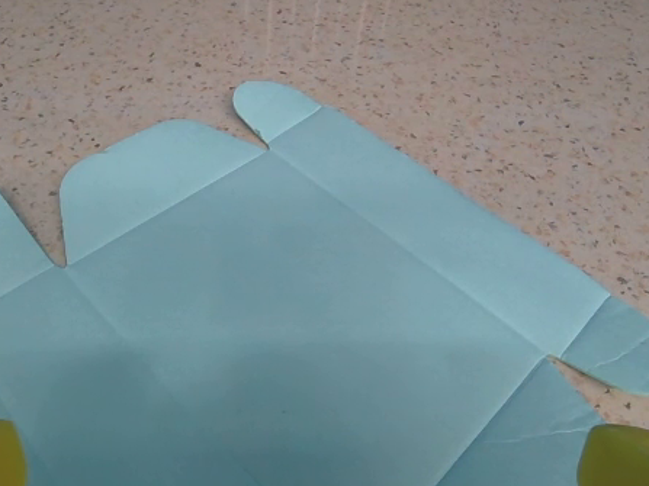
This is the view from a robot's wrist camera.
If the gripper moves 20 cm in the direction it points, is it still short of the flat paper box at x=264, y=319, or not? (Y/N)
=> N.
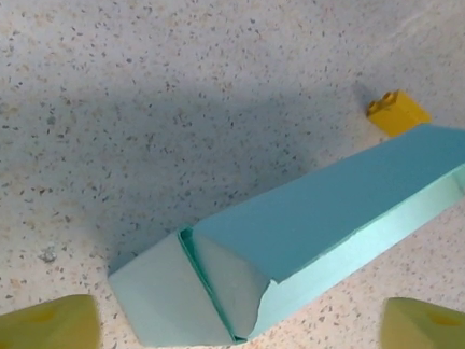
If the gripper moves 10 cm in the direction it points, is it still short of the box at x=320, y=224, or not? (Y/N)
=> N.
